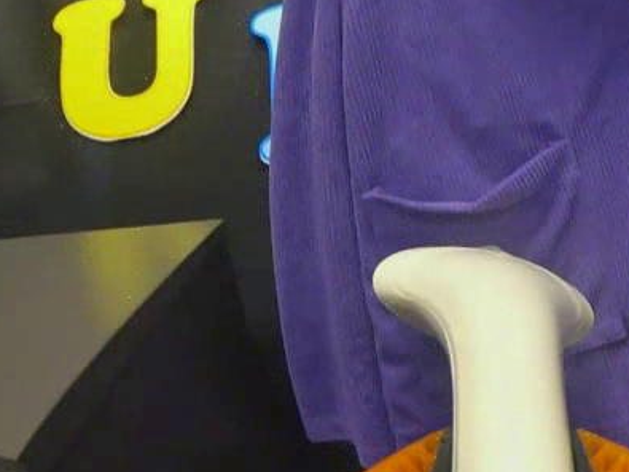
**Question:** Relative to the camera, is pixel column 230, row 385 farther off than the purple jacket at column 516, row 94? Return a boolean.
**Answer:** True

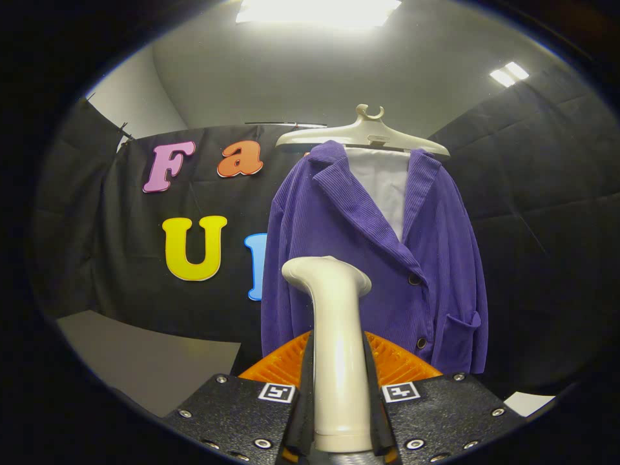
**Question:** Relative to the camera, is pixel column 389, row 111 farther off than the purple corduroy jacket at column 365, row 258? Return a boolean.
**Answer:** True

